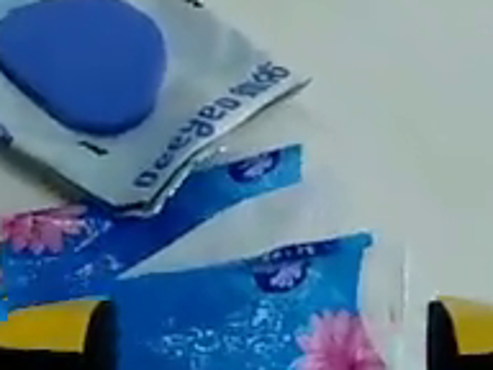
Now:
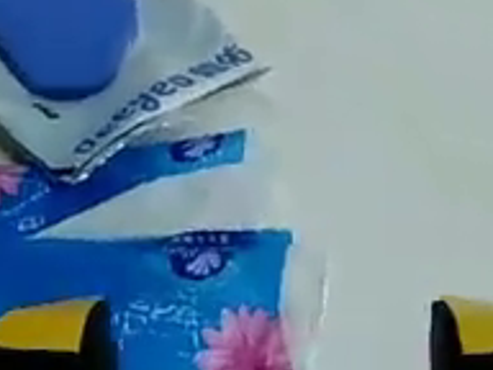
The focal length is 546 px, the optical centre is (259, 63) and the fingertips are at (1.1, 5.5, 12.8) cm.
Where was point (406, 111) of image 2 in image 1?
[437, 109]
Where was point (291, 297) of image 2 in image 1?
[369, 295]
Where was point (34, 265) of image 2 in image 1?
[129, 304]
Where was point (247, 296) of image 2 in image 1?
[333, 300]
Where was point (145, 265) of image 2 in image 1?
[228, 284]
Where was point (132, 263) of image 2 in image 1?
[214, 283]
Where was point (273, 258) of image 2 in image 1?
[351, 261]
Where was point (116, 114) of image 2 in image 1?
[171, 143]
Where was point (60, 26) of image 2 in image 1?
[87, 61]
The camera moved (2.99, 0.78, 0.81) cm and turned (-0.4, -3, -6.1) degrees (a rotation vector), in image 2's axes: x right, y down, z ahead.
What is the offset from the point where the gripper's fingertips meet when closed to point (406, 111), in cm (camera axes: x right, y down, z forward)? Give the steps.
Same point in image 1: (437, 109)
Lens distortion: small
Without the rotation = (437, 109) rotated by (0.4, 3, 6.1) degrees = (463, 127)
Parallax in x = 463 − 406 = 57 px
Pixels from centre = 463 − 259 = 204 px
Depth = (focal length × move right − pixels from centre × move ahead) ÷ parallax = (546 × 2.99 − 204 × 0.81) ÷ 57 = (1632.54 − 165.24) ÷ 57 = 1467.3 ÷ 57 = 25.7 cm
Right of the camera ≈ 7.1 cm
Down from the camera ≈ 2.3 cm
Offset = (right, down, depth) − fingertips = (7.1, 2.3, 25.7) − (1.1, 5.5, 12.8) = (6.0, -3.2, 12.9) cm
Between the fingers? no
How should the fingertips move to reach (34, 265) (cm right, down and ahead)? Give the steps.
Same point in image 1: (129, 304)
Lens distortion: too large to triangulate
Estimated depth ≈ 15.7 cm
Right of the camera ≈ -7.3 cm
Down from the camera ≈ 6.6 cm
Offset = (right, down, depth) − fingertips = (-7.3, 6.6, 15.7) − (1.1, 5.5, 12.8) = (-8.4, 1.1, 2.9) cm
Between the fingers? no
